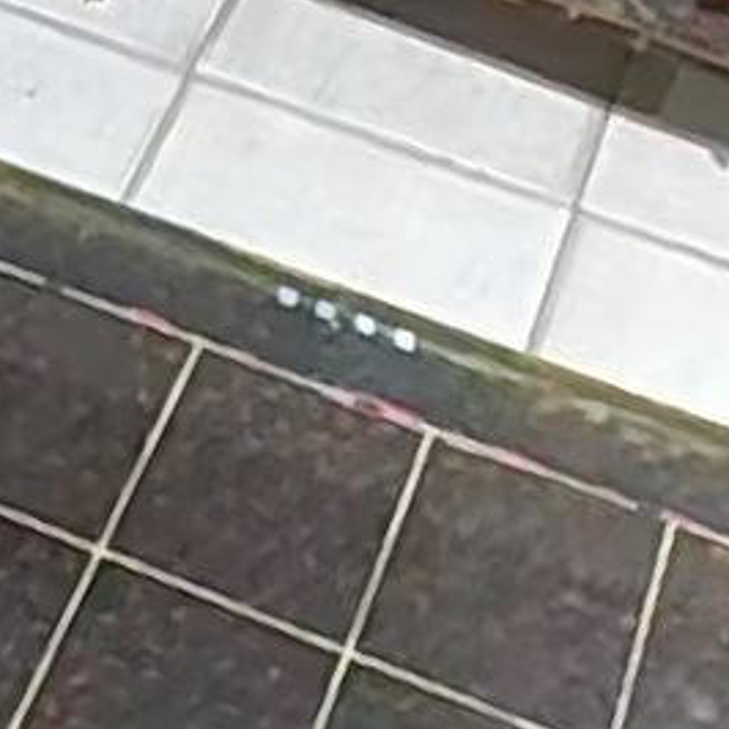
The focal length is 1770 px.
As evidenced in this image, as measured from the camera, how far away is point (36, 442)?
2.278ft

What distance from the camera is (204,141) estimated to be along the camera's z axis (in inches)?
68.13

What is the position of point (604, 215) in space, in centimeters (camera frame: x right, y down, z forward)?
(23.2, -14.6, 173.5)

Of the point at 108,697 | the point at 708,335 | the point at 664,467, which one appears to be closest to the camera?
the point at 108,697

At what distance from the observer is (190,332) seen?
72.9 centimetres

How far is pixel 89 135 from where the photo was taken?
171.5 cm

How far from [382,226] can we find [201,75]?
9.79 inches

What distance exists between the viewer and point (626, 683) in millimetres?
670

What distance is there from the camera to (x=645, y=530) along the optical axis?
0.703 m

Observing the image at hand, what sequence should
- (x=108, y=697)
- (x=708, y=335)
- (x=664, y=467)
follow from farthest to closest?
(x=708, y=335)
(x=664, y=467)
(x=108, y=697)

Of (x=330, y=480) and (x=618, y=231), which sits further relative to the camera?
(x=618, y=231)

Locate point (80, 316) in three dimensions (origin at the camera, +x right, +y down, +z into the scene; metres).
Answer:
(-0.117, -0.020, 0.725)

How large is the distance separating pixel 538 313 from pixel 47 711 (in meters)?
1.102

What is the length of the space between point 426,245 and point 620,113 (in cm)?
27.4

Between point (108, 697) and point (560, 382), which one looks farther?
point (560, 382)

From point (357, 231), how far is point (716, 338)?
1.151ft

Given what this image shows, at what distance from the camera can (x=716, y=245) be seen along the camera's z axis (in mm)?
1728

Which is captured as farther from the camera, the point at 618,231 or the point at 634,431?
the point at 618,231

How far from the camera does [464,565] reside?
2.254ft

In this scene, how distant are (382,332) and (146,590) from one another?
14.9cm

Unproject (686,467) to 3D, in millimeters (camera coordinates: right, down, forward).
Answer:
(126, 40, 719)

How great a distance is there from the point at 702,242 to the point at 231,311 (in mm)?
1065

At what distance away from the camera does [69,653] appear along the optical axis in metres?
0.650
